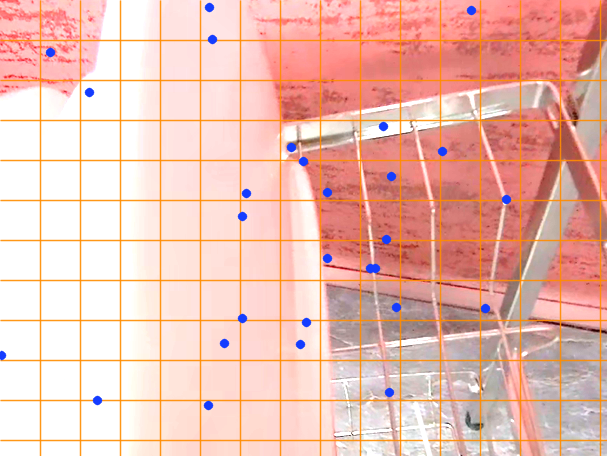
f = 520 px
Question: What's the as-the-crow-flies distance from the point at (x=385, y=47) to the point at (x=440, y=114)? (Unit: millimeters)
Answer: around 160 millimetres

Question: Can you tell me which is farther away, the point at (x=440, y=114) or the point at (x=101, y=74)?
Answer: the point at (x=440, y=114)

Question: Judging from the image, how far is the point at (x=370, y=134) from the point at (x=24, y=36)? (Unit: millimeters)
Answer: around 365 millimetres

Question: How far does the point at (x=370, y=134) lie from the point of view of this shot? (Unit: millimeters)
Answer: around 227 millimetres

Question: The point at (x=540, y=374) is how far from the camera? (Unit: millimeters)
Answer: around 486 millimetres

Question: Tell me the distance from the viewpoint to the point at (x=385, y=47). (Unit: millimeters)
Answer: around 371 millimetres

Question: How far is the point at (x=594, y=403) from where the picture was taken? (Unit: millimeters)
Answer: around 465 millimetres

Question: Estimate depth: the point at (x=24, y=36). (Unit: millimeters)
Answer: around 448 millimetres

